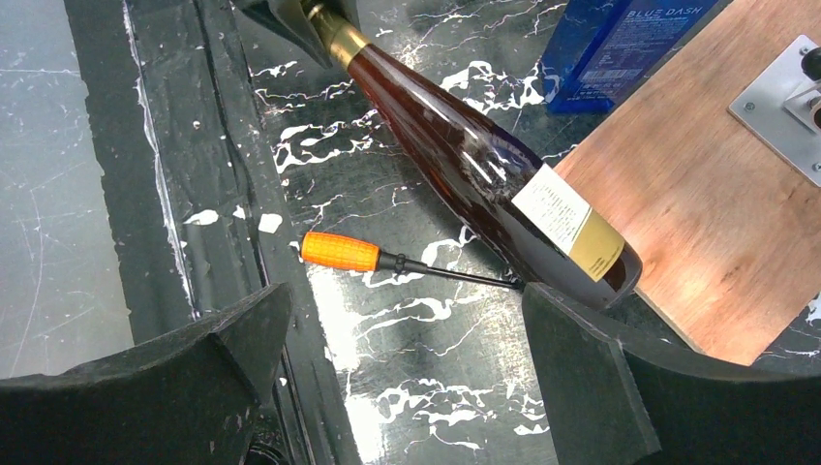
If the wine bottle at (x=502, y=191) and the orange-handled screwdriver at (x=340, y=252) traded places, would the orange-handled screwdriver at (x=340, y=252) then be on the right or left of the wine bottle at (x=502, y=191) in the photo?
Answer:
Right
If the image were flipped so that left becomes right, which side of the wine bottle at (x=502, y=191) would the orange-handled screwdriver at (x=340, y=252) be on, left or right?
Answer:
Right
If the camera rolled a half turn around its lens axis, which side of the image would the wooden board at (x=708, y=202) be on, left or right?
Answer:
Left
